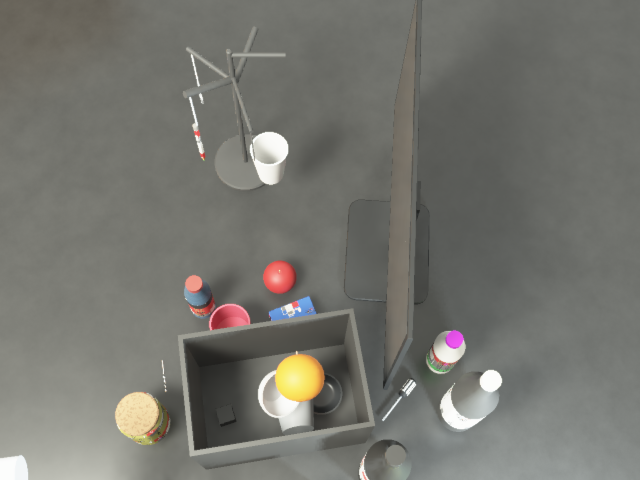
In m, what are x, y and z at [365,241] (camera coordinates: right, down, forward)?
(0.094, 0.003, 1.610)

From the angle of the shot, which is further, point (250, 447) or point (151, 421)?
point (151, 421)

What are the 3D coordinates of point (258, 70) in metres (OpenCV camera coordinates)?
(-0.139, -0.383, 1.770)

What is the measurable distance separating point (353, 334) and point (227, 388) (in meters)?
0.32

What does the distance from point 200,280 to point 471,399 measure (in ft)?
1.72

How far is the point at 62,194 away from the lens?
1648mm

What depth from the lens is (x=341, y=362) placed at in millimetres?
1523

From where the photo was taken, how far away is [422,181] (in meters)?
1.67

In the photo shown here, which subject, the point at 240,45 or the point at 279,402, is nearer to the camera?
the point at 279,402

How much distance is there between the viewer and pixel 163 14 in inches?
71.71

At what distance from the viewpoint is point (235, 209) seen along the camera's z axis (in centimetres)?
164.2

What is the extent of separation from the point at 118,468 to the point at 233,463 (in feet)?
0.71

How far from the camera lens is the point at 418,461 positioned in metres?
1.46

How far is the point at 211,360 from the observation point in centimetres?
148.2

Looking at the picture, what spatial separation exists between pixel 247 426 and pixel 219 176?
20.64 inches

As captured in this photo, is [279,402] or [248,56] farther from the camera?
[279,402]

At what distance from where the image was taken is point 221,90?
1749 mm
